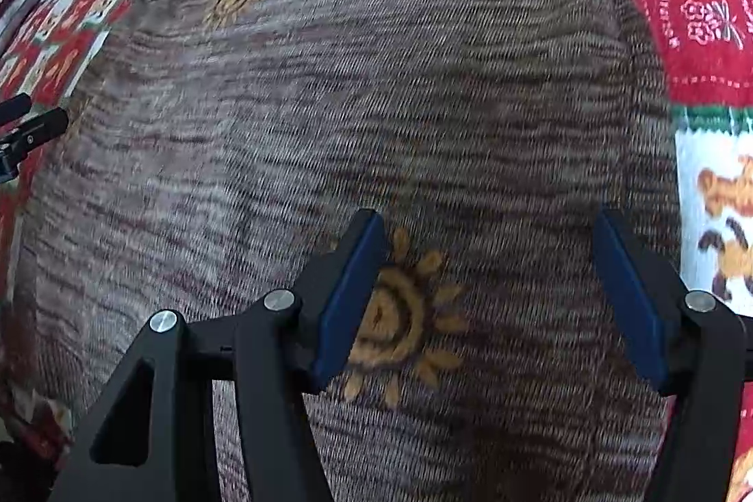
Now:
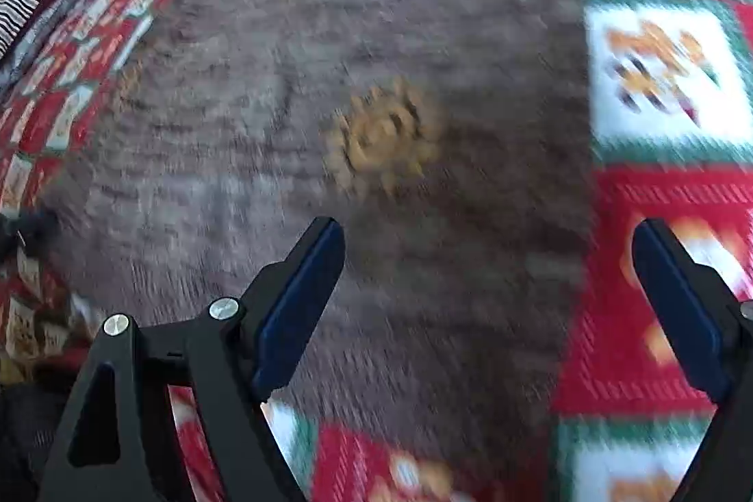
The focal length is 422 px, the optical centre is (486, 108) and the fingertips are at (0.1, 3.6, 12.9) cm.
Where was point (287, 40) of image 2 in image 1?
[245, 112]
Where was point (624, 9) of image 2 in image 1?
[720, 135]
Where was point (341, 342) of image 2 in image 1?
out of view
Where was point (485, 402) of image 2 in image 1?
out of view
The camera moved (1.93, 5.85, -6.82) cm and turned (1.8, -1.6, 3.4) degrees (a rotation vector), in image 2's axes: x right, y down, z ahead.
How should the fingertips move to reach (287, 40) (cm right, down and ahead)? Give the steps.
Match in image 1: (245, 112)
Lens distortion: too large to triangulate
Estimated depth ≈ 24.1 cm
Right of the camera ≈ -12.5 cm
Down from the camera ≈ -4.3 cm
From the fingertips = (right, down, depth) − fingertips = (-12.5, -4.3, 24.1) − (0.1, 3.6, 12.9) = (-12.6, -7.9, 11.2) cm
Between the fingers? no
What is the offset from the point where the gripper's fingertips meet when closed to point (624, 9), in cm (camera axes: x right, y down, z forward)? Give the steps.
Match in image 1: (720, 135)
Lens distortion: significant, but it mostly cancels in the depth
Without the rotation = (720, 135) rotated by (-1.8, 1.6, -3.4) degrees = (738, 134)
Disparity in y = 134 − 9 = 125 px
Pixels from centre = 134 − 108 = 26 px
Depth = (focal length × move down − pixels from centre × move ahead) ÷ disparity = (422 × 5.85 − 26 × (-6.82)) ÷ 125 = (2468.7 − (-177.32)) ÷ 125 = 2646.02 ÷ 125 = 21.2 cm
Right of the camera ≈ 7.4 cm
Down from the camera ≈ -5.3 cm
From the fingertips = (right, down, depth) − fingertips = (7.4, -5.3, 21.2) − (0.1, 3.6, 12.9) = (7.3, -8.9, 8.3) cm
Between the fingers? no
